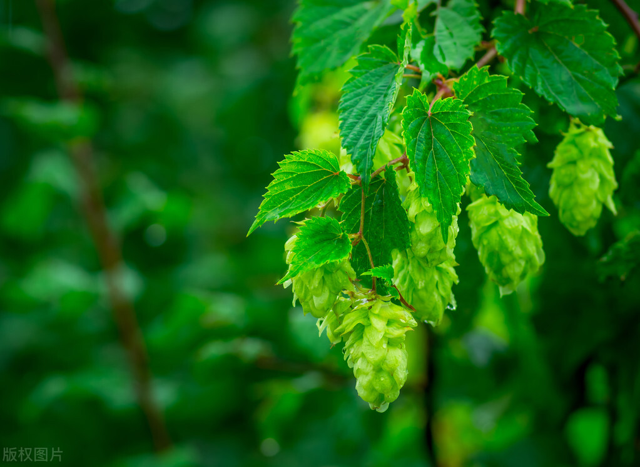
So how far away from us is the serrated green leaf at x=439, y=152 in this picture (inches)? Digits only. 10.5
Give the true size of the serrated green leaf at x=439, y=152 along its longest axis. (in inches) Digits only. 2.0
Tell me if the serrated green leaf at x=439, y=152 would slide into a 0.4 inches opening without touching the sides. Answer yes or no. no
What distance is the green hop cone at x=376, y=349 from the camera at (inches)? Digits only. 10.3
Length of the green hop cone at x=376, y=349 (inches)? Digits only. 1.5
